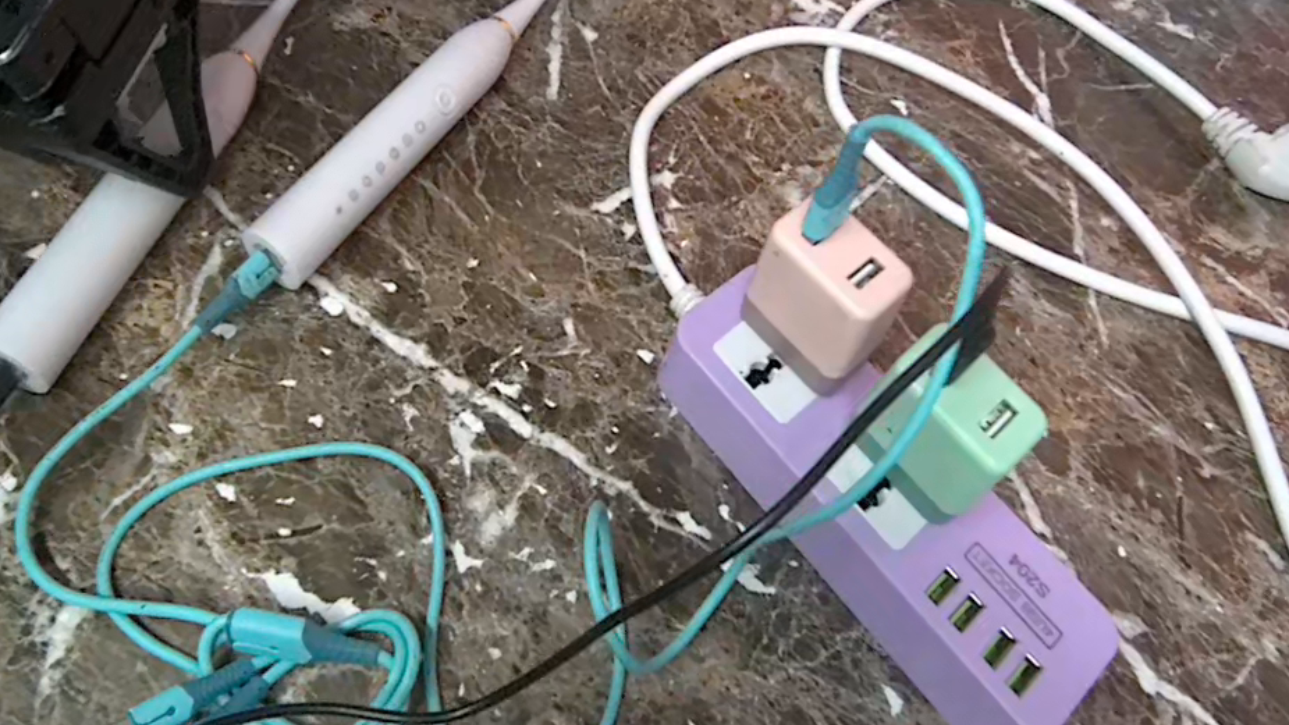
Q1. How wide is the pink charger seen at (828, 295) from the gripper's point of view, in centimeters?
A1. Just about 4.3 centimeters.

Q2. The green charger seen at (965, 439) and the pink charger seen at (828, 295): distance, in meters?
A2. approx 0.052 meters

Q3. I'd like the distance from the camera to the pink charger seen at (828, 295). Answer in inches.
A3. Somewhere near 10.5 inches.

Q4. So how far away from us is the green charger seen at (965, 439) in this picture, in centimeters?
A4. 25.3 centimeters from the camera.

